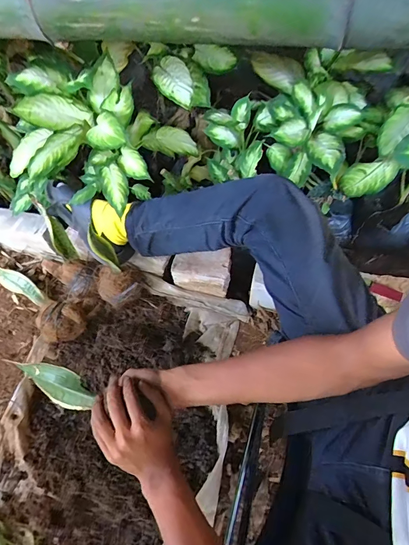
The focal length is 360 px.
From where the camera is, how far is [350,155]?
92.4 cm

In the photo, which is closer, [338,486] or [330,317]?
[338,486]

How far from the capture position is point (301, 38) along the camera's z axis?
37.0cm

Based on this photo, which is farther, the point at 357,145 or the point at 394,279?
the point at 357,145

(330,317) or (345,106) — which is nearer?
(330,317)

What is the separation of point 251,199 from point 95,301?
0.550m

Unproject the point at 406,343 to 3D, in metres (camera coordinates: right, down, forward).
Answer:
(0.198, 0.070, 0.349)

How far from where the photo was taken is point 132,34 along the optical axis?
41.3 centimetres

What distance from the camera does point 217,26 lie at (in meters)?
0.378

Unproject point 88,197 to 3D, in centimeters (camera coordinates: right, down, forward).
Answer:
(-28.8, -18.6, 88.5)

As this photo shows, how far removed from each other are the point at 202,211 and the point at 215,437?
47.1 cm

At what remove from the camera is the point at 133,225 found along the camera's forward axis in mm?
807

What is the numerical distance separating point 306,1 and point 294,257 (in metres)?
0.312

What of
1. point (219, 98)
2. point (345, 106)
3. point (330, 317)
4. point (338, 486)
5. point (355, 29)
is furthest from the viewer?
point (219, 98)

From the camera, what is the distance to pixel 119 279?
2.802ft

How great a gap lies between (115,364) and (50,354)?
0.647ft

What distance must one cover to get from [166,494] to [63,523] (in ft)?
1.277

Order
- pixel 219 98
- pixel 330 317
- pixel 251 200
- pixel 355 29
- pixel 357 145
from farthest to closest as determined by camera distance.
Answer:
pixel 219 98
pixel 357 145
pixel 251 200
pixel 330 317
pixel 355 29

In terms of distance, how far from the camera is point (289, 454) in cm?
50.7

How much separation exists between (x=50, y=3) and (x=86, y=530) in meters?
0.841

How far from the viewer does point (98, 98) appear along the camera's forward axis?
786mm

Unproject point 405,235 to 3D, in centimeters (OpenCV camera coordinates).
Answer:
(49.8, -9.1, 88.0)

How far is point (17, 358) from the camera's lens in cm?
92.5
